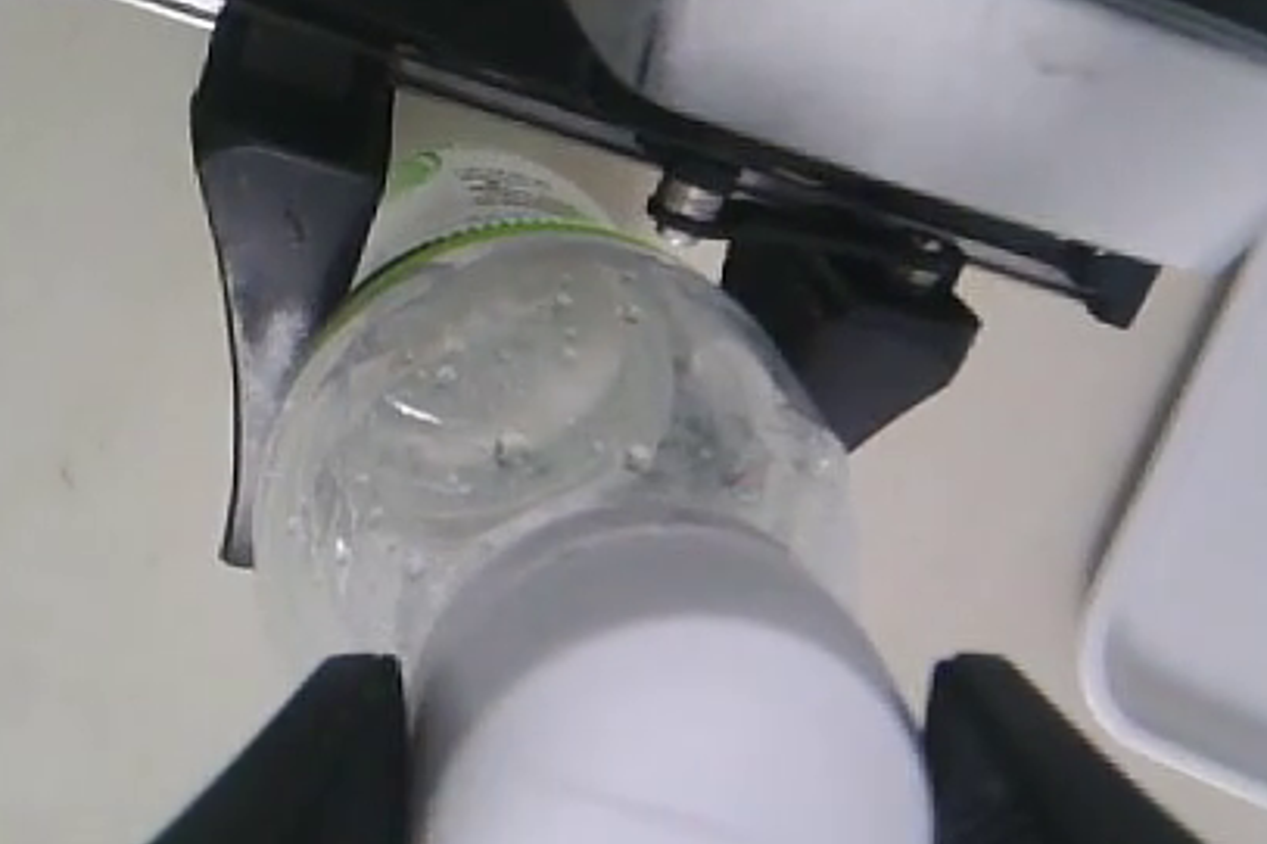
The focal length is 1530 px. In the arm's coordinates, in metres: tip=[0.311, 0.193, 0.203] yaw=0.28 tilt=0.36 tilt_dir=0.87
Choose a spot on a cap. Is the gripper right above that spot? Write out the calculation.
Cap: at (673, 842)
Where the gripper would land: (671, 776)
Offset right in the picture ≈ -0.004 m
Offset up in the picture ≈ 0.001 m
Picture right, in the arm's axes = (cos(yaw), sin(yaw)) = (cos(0.28), sin(0.28)) = (0.961, 0.276)
Picture up, in the arm's axes = (-sin(yaw), cos(yaw)) = (-0.276, 0.961)
Move = offset right * picture right + offset up * picture up = -0.004 * (0.961, 0.276) + 0.001 * (-0.276, 0.961) = (-0.004, 0.000) m
Target = tip + move = (0.311, 0.193) + (-0.004, 0.000) = (0.307, 0.193) m
Distance to move = sqrt((-0.004)^2 + 0.000^2) = 0.004 m
Lined up (within 0.02 m)? 0.004 < 0.02, so yes
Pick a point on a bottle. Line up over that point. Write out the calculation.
Bottle: at (555, 481)
Where the gripper would land: (671, 776)
Offset right in the picture ≈ -0.002 m
Offset up in the picture ≈ 0.016 m
Picture right, in the arm's axes = (cos(yaw), sin(yaw)) = (cos(0.28), sin(0.28)) = (0.961, 0.276)
Picture up, in the arm's axes = (-sin(yaw), cos(yaw)) = (-0.276, 0.961)
Move = offset right * picture right + offset up * picture up = -0.002 * (0.961, 0.276) + 0.016 * (-0.276, 0.961) = (-0.006, 0.015) m
Target = tip + move = (0.311, 0.193) + (-0.006, 0.015) = (0.305, 0.208) m
Distance to move = sqrt((-0.006)^2 + 0.015^2) = 0.016 m
Already lined up (within 0.02 m)? 0.016 < 0.02, so yes
